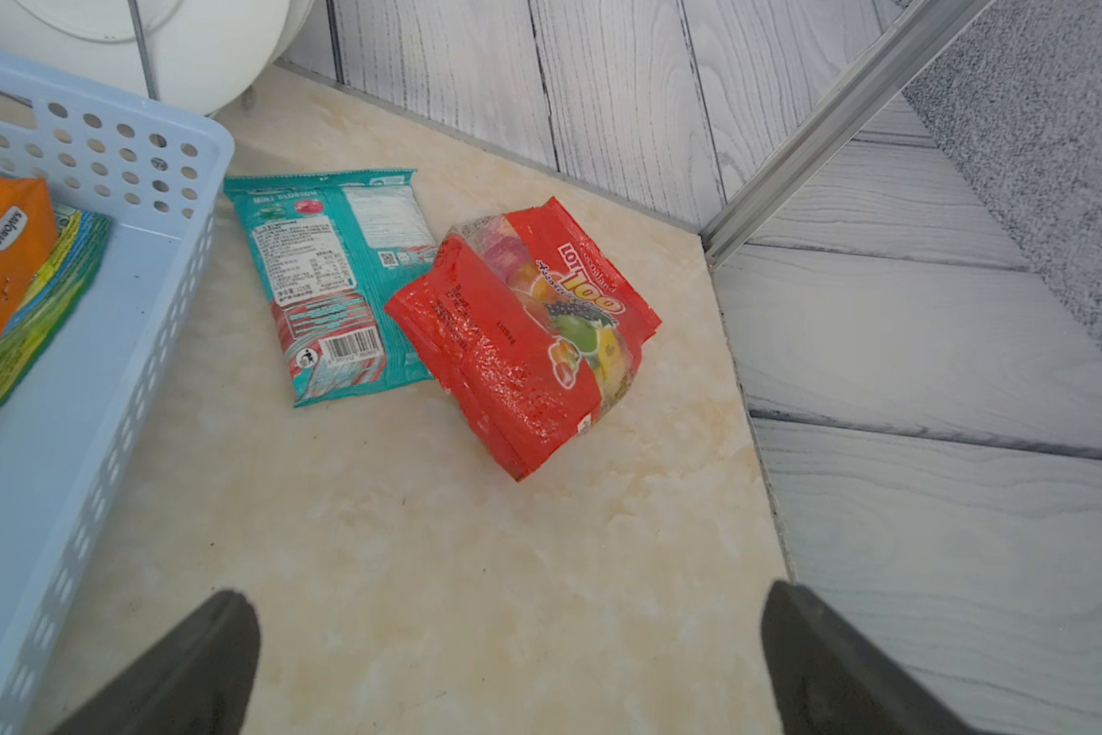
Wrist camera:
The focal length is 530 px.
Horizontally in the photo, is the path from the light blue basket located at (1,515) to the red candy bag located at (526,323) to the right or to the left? Right
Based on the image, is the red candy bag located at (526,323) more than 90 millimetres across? Yes
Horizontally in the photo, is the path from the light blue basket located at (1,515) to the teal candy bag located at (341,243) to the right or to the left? Right
